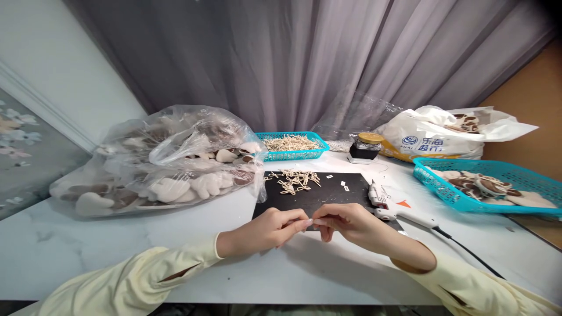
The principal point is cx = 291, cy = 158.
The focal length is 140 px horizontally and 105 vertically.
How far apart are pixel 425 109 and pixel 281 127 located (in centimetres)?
48.2

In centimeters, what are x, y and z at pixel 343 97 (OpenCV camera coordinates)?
(19.3, -29.8, 51.4)

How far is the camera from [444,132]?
359 mm

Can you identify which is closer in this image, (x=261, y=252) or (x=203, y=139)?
(x=261, y=252)

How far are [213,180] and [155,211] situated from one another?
5.20 inches

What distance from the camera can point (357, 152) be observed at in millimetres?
463

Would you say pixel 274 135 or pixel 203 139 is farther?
pixel 274 135

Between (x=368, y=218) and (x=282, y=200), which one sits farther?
(x=282, y=200)

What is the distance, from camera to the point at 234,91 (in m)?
0.53

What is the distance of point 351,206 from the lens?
0.638 ft

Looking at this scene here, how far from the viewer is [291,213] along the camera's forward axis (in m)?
0.21

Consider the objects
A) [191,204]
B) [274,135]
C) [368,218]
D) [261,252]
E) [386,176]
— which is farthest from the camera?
[274,135]

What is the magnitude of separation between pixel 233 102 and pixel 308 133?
0.35 m

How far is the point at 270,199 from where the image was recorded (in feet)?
1.09

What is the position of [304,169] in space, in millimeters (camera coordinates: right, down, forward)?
(42, 46, 431)

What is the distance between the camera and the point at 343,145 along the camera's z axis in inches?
23.16

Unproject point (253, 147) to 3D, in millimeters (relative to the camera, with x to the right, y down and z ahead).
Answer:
(-106, -41, 400)

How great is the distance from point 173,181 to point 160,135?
0.27m

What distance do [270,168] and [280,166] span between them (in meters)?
0.03

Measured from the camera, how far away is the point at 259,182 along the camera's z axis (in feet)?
1.16

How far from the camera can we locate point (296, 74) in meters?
0.45

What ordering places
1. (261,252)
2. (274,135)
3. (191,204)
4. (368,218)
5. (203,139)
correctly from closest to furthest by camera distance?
(368,218) < (261,252) < (191,204) < (203,139) < (274,135)

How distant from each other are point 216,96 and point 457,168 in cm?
89.5
